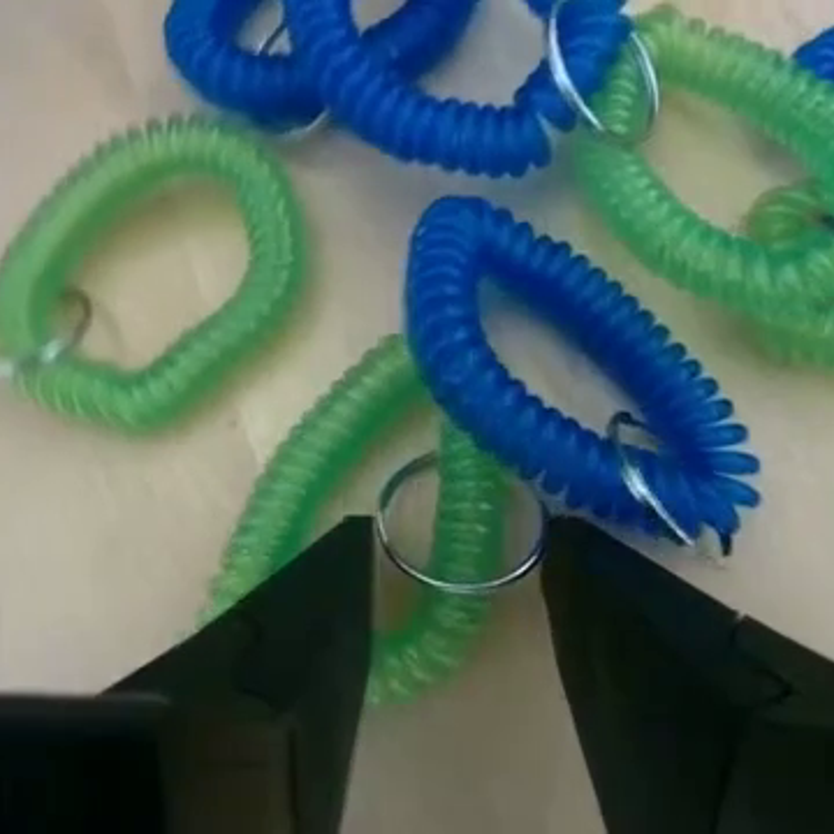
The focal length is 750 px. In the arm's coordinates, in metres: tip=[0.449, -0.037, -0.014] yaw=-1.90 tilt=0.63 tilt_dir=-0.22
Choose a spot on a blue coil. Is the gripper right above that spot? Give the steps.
Blue coil: at (566, 374)
Where the gripper would land: (455, 555)
Offset right in the picture ~ 0.015 m
Offset up in the picture ~ 0.020 m
Picture right, in the arm's axes = (cos(yaw), sin(yaw)) = (cos(-1.90), sin(-1.90)) = (-0.323, -0.946)
Picture up, in the arm's axes = (-sin(yaw), cos(yaw)) = (0.946, -0.323)
Move = offset right * picture right + offset up * picture up = 0.015 * (-0.323, -0.946) + 0.020 * (0.946, -0.323) = (0.014, -0.021) m
New position = tip + move = (0.449, -0.037) + (0.014, -0.021) = (0.463, -0.058) m
Length of the move = sqrt(0.014**2 + (-0.021)**2) = 0.025 m
Lined up (within 0.02 m)? 0.025 >= 0.02, so no
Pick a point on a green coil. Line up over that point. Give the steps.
Green coil: at (313, 496)
Where the gripper would land: (455, 555)
Offset right in the picture ~ -0.016 m
Offset up in the picture ~ 0.005 m
Picture right, in the arm's axes = (cos(yaw), sin(yaw)) = (cos(-1.90), sin(-1.90)) = (-0.323, -0.946)
Picture up, in the arm's axes = (-sin(yaw), cos(yaw)) = (0.946, -0.323)
Move = offset right * picture right + offset up * picture up = -0.016 * (-0.323, -0.946) + 0.005 * (0.946, -0.323) = (0.010, 0.014) m
New position = tip + move = (0.449, -0.037) + (0.010, 0.014) = (0.459, -0.023) m
Length of the move = sqrt(0.010**2 + 0.014**2) = 0.017 m
Lined up before moving (within 0.02 m)? 0.017 < 0.02, so yes
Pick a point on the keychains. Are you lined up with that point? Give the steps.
Keychains: at (566, 258)
Where the gripper would land: (455, 555)
Offset right in the picture ~ 0.015 m
Offset up in the picture ~ 0.031 m
Picture right, in the arm's axes = (cos(yaw), sin(yaw)) = (cos(-1.90), sin(-1.90)) = (-0.323, -0.946)
Picture up, in the arm's axes = (-sin(yaw), cos(yaw)) = (0.946, -0.323)
Move = offset right * picture right + offset up * picture up = 0.015 * (-0.323, -0.946) + 0.031 * (0.946, -0.323) = (0.024, -0.024) m
New position = tip + move = (0.449, -0.037) + (0.024, -0.024) = (0.473, -0.061) m
Length of the move = sqrt(0.024**2 + (-0.024)**2) = 0.034 m
Lined up (within 0.02 m)? 0.034 >= 0.02, so no
